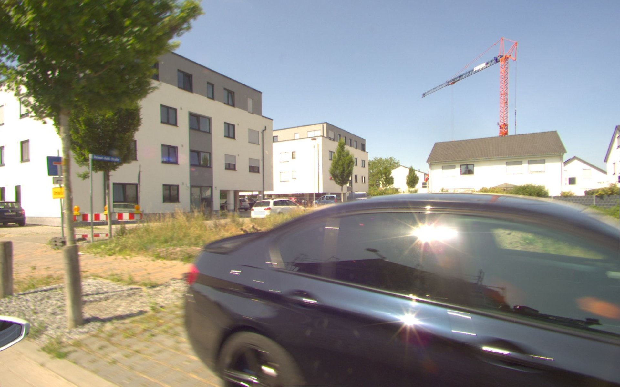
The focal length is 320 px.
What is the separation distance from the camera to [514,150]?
3763 cm

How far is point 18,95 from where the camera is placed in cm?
441

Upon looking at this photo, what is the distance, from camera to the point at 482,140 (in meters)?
43.5

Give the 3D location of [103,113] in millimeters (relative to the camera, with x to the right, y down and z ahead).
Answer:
(-3203, -1278, 4910)

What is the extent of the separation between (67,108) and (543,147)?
1749 inches

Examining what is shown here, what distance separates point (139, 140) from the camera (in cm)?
2184

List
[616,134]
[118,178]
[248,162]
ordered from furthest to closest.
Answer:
[616,134], [248,162], [118,178]

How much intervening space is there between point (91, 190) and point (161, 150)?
5.54 meters

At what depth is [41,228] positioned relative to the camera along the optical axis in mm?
16697

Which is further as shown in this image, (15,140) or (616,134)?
(616,134)

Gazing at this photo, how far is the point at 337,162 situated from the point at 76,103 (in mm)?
25300

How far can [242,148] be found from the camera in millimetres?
30837

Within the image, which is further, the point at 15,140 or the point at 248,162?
the point at 248,162

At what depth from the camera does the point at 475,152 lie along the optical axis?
1589 inches

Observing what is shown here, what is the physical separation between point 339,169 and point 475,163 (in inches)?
807

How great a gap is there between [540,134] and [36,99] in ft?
162

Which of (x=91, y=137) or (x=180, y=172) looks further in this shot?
(x=180, y=172)

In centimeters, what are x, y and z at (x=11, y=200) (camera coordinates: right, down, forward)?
(-2130, 4, 2259)

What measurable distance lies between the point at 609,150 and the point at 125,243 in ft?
176

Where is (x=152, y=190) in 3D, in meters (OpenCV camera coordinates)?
(-11.28, -0.62, 22.61)

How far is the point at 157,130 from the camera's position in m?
23.0

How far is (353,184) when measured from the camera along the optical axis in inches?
2181

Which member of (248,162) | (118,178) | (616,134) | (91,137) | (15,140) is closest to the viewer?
(91,137)
